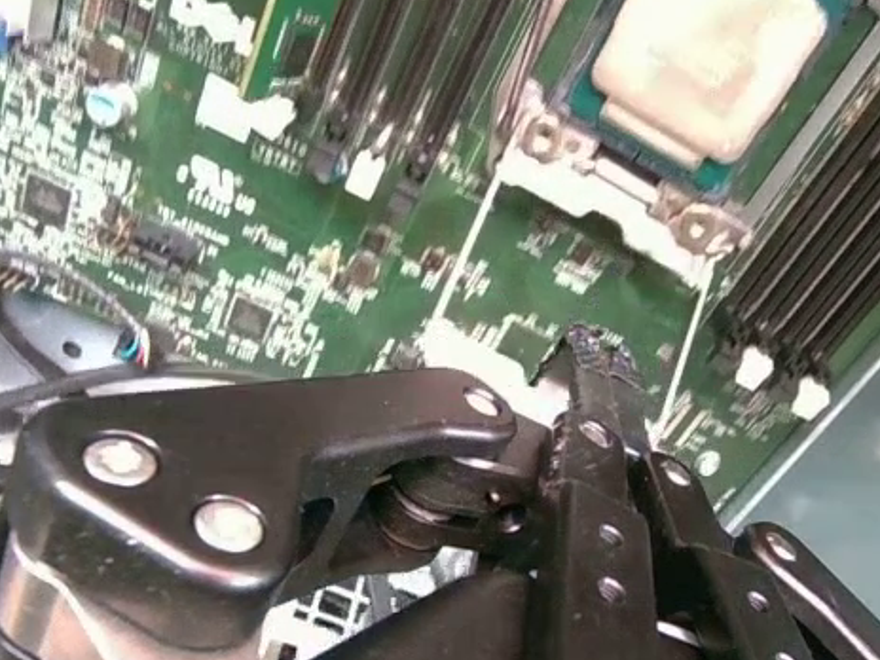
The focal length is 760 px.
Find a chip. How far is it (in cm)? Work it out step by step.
Pixel: (42, 201)
Endpoints: (24, 195), (71, 208)
Apparent size = √((71 − 24)² + (208 − 195)²) = 49 px
Real size ≈ 1.2 cm
Distance from the camera = focal length × real size ÷ apparent size = 760 × 1.2 ÷ 49 = 18.6 cm
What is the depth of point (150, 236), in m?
0.202
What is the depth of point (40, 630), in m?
0.068
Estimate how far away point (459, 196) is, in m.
0.198
